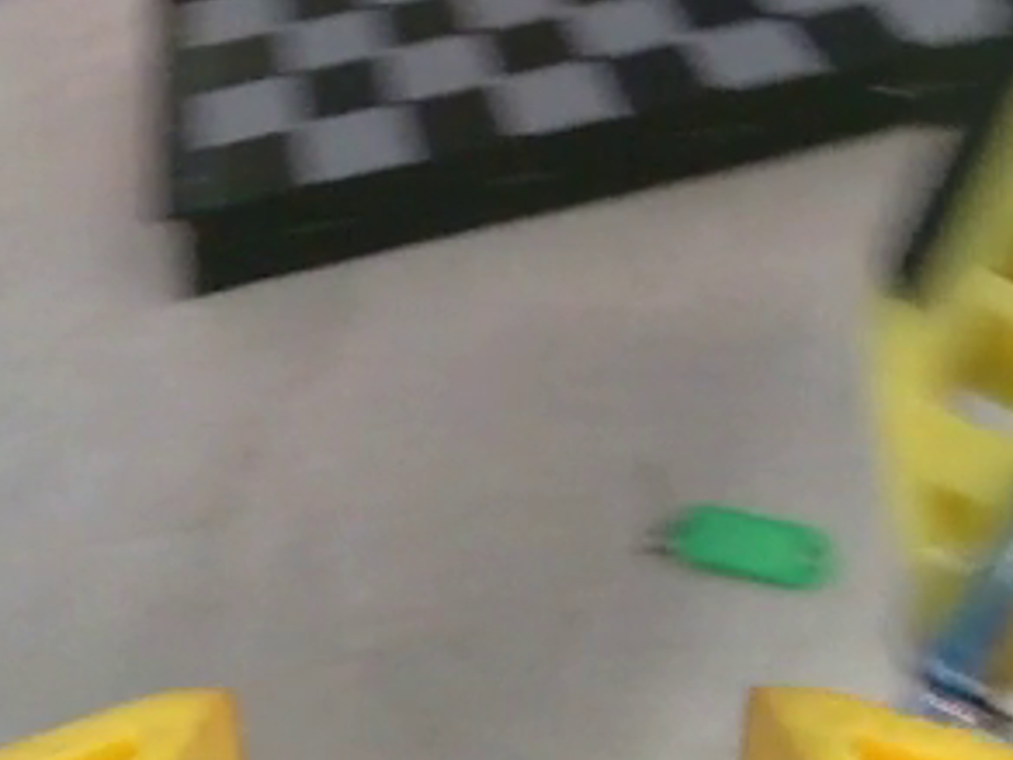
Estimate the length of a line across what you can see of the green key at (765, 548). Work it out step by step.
Physical size ≈ 5.1 cm
Edges: (661, 528), (835, 562)
Size in pixels = √((835 − 661)² + (562 − 528)²) = 177 px
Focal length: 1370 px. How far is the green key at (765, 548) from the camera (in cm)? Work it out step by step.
Distance from the camera = focal length × physical size / size in pixels = 1370 × 5.1 / 177 = 39.5 cm
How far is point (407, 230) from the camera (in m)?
0.528
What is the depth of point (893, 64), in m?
0.524
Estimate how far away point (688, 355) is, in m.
0.471
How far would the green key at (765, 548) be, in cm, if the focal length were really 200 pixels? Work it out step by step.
Distance from the camera = focal length × physical size / size in pixels = 200 × 5.1 / 177 = 5.8 cm
